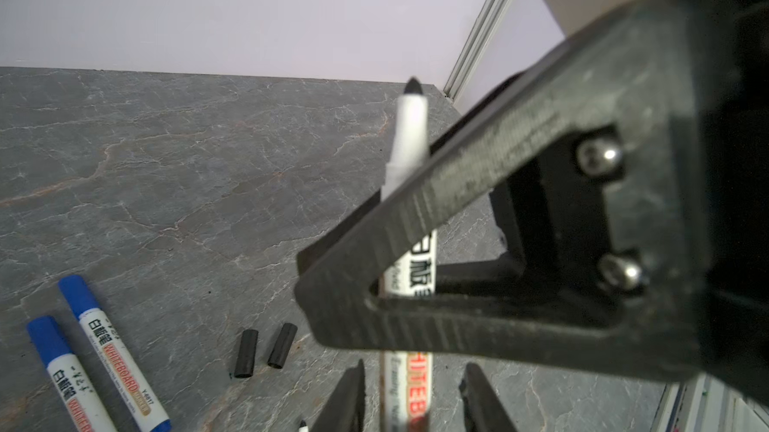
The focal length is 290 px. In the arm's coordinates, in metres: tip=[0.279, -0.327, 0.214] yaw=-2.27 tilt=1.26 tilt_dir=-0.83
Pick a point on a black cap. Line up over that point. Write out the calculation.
Black cap: at (277, 359)
Spot straight below the gripper: (405, 387)
Error right in the image ≈ -0.044 m
Error up in the image ≈ 0.063 m
Image right, in the arm's axes = (cos(yaw), sin(yaw)) = (cos(-2.27), sin(-2.27)) = (-0.644, -0.765)
Image up, in the arm's axes = (-sin(yaw), cos(yaw)) = (0.765, -0.644)
Move = error right · image right + error up · image up = -0.044 · (-0.644, -0.765) + 0.063 · (0.765, -0.644) = (0.077, -0.007) m
New position = tip + move = (0.279, -0.327) + (0.077, -0.007) = (0.356, -0.334) m
Length of the move = √(0.077² + (-0.007)²) = 0.077 m
Lined up before the move (within 0.02 m)? 0.077 ≥ 0.02, so no
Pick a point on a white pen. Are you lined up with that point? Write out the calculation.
White pen: at (409, 277)
Spot straight below the gripper: (405, 387)
Error right in the image ≈ -0.016 m
Error up in the image ≈ 0.009 m
Image right, in the arm's axes = (cos(yaw), sin(yaw)) = (cos(-2.27), sin(-2.27)) = (-0.644, -0.765)
Image up, in the arm's axes = (-sin(yaw), cos(yaw)) = (0.765, -0.644)
Move = error right · image right + error up · image up = -0.016 · (-0.644, -0.765) + 0.009 · (0.765, -0.644) = (0.017, 0.006) m
New position = tip + move = (0.279, -0.327) + (0.017, 0.006) = (0.296, -0.321) m
Length of the move = √(0.017² + 0.006²) = 0.018 m
Lined up (within 0.02 m)? 0.018 < 0.02, so yes
